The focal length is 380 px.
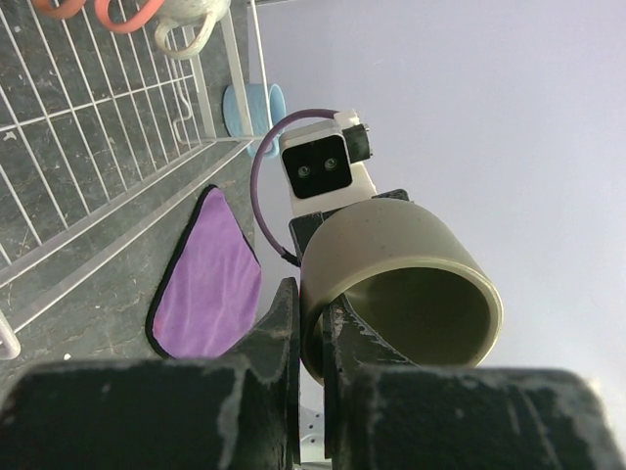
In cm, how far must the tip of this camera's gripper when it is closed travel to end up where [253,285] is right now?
64.3

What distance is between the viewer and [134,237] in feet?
0.963

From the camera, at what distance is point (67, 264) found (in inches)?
14.15

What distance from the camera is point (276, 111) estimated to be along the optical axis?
72.5cm

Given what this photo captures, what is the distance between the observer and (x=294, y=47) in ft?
2.627

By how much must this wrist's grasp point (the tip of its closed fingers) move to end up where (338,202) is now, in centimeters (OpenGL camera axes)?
(1.6, 4.0, -10.5)

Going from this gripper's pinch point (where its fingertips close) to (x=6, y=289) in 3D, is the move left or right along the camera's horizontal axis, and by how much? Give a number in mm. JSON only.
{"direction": "left", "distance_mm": 250}

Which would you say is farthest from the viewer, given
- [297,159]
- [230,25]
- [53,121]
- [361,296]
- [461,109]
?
[461,109]

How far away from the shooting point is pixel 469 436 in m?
0.030

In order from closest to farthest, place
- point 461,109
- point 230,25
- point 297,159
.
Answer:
point 297,159
point 230,25
point 461,109

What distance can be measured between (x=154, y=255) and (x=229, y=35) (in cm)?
28.7

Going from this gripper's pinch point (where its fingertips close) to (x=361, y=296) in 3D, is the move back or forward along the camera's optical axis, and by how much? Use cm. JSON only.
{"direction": "forward", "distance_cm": 2.1}

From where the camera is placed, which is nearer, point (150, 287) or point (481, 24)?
point (150, 287)

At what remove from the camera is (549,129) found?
0.721 meters

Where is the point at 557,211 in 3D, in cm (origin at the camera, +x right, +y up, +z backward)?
(46.4, 4.4, -73.7)

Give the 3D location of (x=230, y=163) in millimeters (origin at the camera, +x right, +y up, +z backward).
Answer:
(-160, 129, -691)

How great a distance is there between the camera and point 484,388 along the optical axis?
33mm

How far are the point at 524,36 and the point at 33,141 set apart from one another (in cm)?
79.4

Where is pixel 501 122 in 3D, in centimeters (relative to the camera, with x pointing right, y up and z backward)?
(35.4, 21.6, -73.6)

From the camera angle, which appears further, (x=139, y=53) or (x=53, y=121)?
(x=139, y=53)

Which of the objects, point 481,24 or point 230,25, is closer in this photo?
point 230,25

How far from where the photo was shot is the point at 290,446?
0.262 feet

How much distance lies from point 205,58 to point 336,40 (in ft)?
0.987

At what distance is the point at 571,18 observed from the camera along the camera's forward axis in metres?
0.689

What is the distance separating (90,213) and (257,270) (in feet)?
1.434

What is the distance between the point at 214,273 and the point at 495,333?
21.38 inches
